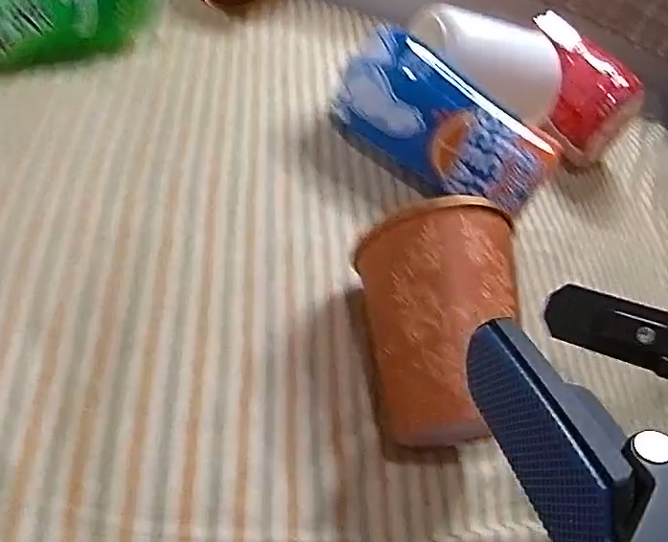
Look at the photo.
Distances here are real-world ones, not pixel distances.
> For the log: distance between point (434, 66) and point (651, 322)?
Straight line: 190 millimeters.
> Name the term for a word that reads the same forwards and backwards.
A word that reads the same in both directions is called a palindrome.
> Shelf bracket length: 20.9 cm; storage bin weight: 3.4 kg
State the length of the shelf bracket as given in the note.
The shelf bracket is 20.9 cm long.
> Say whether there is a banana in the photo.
No, there isn't.
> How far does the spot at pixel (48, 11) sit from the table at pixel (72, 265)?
Approximately 131 millimeters.
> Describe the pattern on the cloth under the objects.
The cloth has parallel stripes in cream, orange and grey tones.
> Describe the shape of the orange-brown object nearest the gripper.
It is shaped like a cup, round and slightly tapered with a rim at its wider end.
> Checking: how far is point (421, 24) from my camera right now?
That's 366 millimeters.
